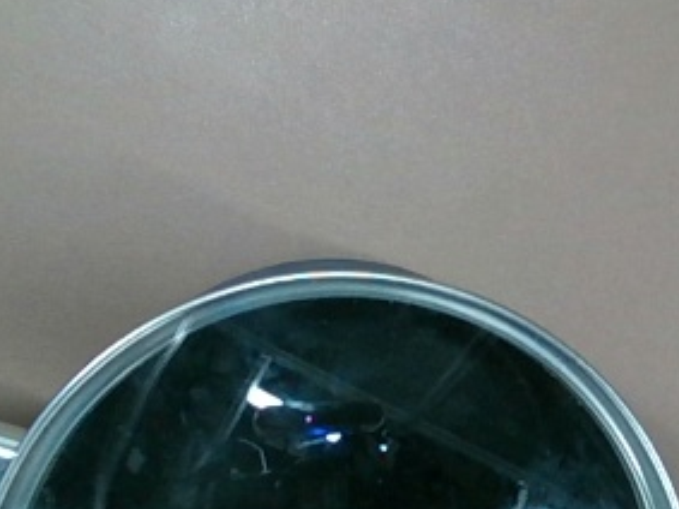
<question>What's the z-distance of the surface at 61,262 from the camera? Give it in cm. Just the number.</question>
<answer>29.9</answer>
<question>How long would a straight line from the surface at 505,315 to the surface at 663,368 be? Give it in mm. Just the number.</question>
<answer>119</answer>
